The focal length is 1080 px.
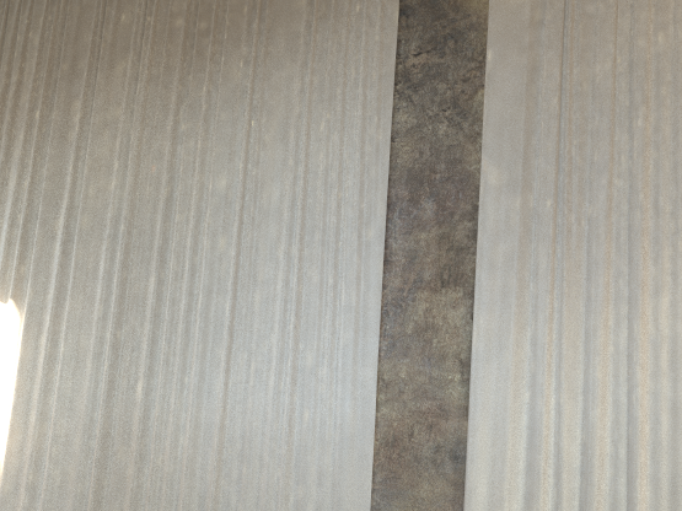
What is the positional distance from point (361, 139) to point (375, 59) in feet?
3.07

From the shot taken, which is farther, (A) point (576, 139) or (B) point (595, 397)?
(A) point (576, 139)

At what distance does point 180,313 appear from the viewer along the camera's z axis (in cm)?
1145

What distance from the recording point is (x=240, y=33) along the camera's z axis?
40.8 ft

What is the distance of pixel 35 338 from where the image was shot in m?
11.8

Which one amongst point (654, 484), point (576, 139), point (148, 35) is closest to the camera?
point (654, 484)

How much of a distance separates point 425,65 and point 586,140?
6.45ft

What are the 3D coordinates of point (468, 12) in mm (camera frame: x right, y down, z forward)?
(1327, -2548, 11917)

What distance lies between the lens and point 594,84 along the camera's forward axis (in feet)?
36.4

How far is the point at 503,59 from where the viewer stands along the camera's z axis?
11.4m

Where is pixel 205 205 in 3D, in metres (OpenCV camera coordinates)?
(-1.49, -0.54, 11.86)

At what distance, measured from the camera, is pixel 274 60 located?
12196 mm

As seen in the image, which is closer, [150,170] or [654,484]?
[654,484]

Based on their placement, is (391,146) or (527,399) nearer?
(527,399)

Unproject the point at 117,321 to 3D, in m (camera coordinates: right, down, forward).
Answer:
(-2.43, 0.71, 11.57)

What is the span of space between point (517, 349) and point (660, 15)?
360cm

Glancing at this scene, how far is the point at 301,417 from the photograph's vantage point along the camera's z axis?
1068 cm

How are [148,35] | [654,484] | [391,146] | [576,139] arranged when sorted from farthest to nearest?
1. [148,35]
2. [391,146]
3. [576,139]
4. [654,484]

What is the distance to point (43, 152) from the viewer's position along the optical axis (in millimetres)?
12726

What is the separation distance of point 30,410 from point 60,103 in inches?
147

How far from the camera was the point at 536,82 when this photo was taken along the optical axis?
11279 millimetres

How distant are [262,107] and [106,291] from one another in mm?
2659

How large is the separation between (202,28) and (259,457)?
5.08 m
